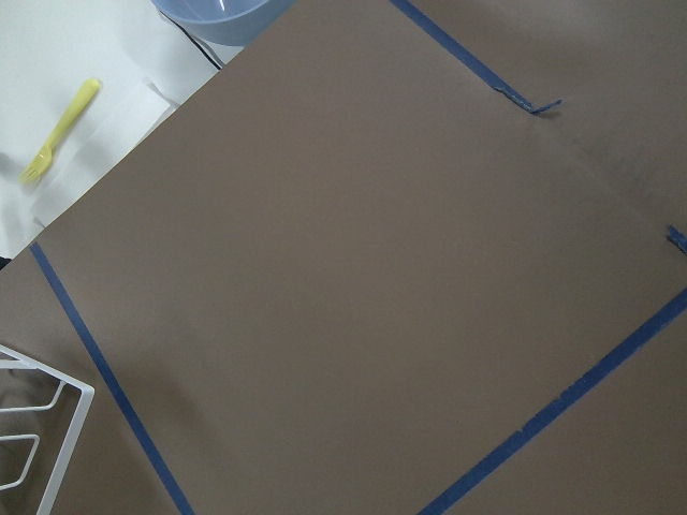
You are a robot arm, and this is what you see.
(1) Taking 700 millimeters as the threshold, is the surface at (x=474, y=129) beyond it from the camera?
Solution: no
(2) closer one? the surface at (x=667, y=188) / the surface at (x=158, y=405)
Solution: the surface at (x=667, y=188)
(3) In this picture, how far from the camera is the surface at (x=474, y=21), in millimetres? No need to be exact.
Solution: 411 millimeters
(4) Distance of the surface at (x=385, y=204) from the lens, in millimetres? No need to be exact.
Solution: 396 millimeters
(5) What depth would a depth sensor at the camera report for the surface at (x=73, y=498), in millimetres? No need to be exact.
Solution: 408 millimeters
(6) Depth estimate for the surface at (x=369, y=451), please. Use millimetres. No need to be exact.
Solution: 359 millimeters
